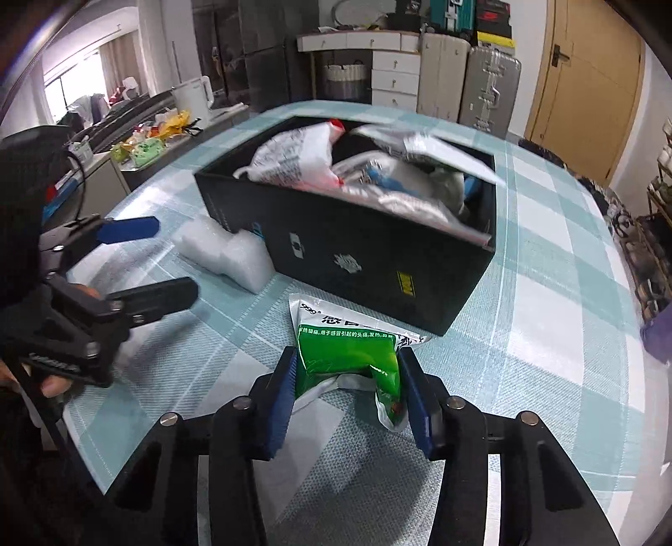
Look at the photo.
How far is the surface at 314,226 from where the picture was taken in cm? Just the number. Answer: 12.2
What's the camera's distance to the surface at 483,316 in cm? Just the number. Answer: 15.2
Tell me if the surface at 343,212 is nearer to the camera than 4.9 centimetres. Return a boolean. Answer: false
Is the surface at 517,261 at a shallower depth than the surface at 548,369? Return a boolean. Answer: false
